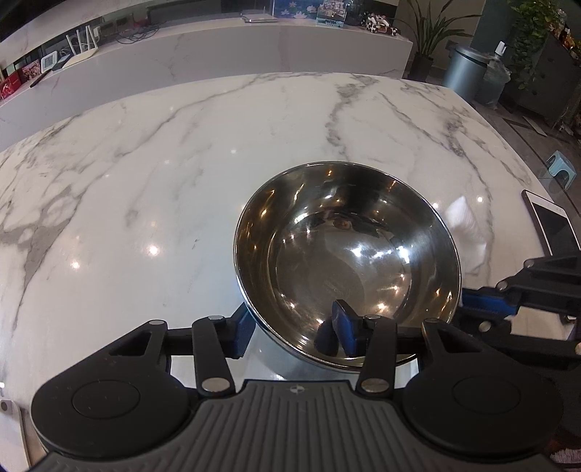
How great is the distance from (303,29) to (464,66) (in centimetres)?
101.4

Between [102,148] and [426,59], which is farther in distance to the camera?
[426,59]

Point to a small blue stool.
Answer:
(560,168)

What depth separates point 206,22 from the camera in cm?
99.2

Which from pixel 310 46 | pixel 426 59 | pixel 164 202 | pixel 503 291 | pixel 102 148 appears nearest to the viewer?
pixel 503 291

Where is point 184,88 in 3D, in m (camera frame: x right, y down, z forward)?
(-0.177, -0.244, 0.356)

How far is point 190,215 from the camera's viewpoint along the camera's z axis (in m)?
0.227

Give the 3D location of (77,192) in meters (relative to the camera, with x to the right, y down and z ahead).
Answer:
(-0.247, -0.056, 0.229)

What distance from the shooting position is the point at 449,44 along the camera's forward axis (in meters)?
1.307

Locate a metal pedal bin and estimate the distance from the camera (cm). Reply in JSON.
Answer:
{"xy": [466, 74], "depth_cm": 119.5}

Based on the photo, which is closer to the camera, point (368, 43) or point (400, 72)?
point (368, 43)

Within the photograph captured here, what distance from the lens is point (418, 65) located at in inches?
52.31

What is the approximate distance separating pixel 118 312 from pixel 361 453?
201 millimetres

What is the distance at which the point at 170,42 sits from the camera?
0.896 meters

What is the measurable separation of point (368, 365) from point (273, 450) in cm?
3.8

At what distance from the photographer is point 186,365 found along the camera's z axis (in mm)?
161

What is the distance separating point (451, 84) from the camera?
1.319 meters

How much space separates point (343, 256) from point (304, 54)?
136.9 centimetres

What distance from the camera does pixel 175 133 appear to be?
289 mm
